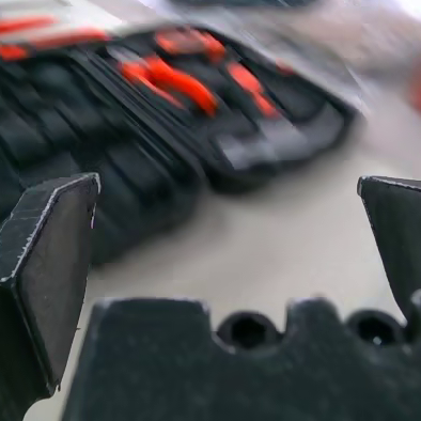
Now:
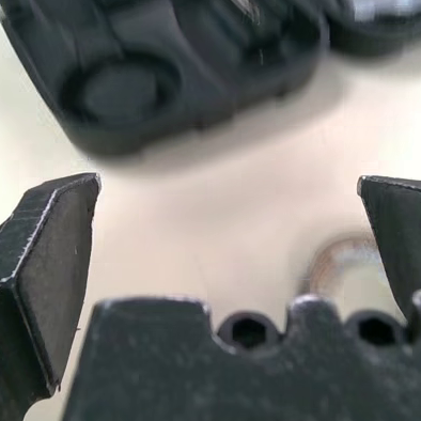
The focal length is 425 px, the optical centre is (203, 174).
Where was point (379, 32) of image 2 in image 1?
[247, 172]
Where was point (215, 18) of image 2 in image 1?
[113, 170]
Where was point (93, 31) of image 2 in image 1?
[4, 186]
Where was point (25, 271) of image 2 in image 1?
on the gripper
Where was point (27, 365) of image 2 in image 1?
on the gripper
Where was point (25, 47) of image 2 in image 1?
out of view
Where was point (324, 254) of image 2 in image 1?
hidden
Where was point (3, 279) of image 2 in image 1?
on the gripper
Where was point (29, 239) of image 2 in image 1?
on the gripper
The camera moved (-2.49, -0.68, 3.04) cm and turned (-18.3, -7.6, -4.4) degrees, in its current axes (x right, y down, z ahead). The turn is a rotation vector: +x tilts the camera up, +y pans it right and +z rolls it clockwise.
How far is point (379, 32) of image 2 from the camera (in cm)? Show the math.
Same point in image 1: (247, 172)
Lens distortion: small
With the camera's turn undone = (247, 172) rotated by (18.3, 7.6, 4.4) degrees = (315, 35)
Disparity in x = 315 - 379 = -64 px
Pixels from centre = 315 - 203 = 112 px
Depth = (focal length * move right - pixels from centre * move ahead) / disparity = (425 * (-2.49) - 112 * 3.04) / (-64) = (-1058.25 - 340.48) / (-64) = -1398.73 / (-64) = 21.9 cm
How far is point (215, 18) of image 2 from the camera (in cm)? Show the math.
Same point in image 1: (113, 170)
Lens distortion: small
With the camera's turn undone = (113, 170) rotated by (18.3, 7.6, 4.4) degrees = (174, 25)
Disparity in x = 174 - 215 = -41 px
Pixels from centre = 174 - 203 = -29 px
Depth = (focal length * move right - pixels from centre * move ahead) / disparity = (425 * (-2.49) - (-29) * 3.04) / (-41) = (-1058.25 - (-88.16)) / (-41) = -970.09 / (-41) = 23.7 cm
